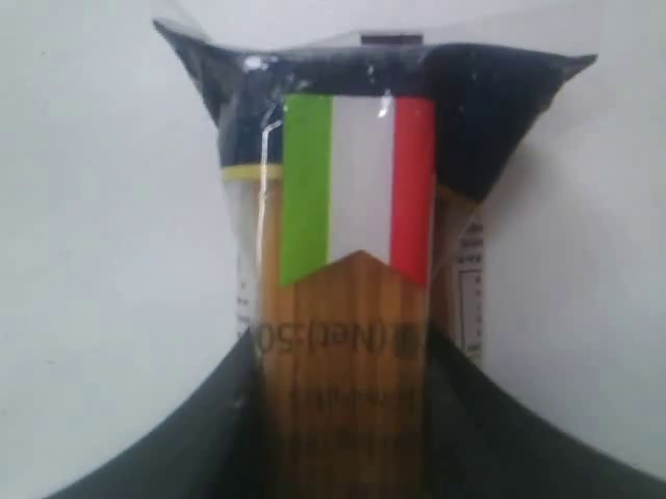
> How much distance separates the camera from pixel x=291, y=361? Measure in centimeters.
8.6 centimeters
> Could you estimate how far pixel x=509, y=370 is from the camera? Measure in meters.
0.135 meters
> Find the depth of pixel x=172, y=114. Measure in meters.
0.145 meters
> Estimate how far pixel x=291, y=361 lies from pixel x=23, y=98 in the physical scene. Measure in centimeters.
12.1 centimeters
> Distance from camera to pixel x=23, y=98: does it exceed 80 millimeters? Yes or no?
yes
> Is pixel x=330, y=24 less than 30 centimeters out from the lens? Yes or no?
yes
